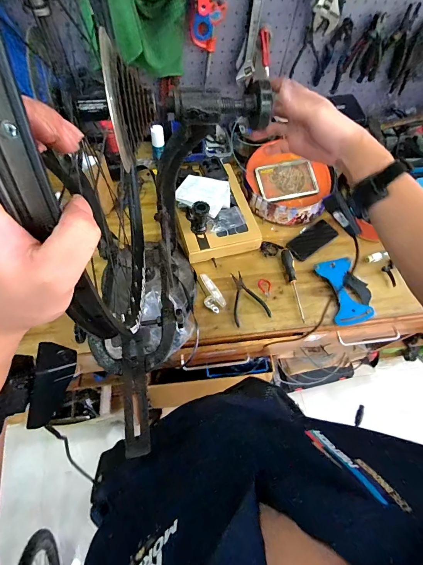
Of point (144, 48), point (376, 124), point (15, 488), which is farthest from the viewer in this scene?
point (15, 488)

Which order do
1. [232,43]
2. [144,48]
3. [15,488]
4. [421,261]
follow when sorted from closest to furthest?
1. [421,261]
2. [144,48]
3. [232,43]
4. [15,488]

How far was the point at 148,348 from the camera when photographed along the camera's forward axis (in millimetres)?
397

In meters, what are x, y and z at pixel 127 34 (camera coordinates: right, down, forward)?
(-0.203, -0.603, 0.714)

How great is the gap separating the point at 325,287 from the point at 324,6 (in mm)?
726

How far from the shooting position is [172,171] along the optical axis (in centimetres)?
46.9

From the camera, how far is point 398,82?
3.359ft

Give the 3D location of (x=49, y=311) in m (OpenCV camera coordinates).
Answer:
(-0.097, 0.017, 0.175)

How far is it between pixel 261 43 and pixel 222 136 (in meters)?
0.291

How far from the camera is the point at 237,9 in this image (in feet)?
2.610

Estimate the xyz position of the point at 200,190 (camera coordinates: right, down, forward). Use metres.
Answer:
(-0.032, -0.266, 0.849)

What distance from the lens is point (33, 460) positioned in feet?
4.025

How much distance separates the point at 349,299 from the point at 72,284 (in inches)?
32.85

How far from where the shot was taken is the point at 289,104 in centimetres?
36.6

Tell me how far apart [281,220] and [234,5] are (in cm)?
59.0

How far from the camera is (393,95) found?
1.061 metres

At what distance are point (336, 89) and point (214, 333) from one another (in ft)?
2.966

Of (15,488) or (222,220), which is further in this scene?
(15,488)

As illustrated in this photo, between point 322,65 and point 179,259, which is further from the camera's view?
point 322,65

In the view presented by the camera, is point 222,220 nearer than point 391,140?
Yes

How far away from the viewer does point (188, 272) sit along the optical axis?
2.705ft

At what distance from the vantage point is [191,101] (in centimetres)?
36.3

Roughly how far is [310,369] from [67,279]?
1129mm
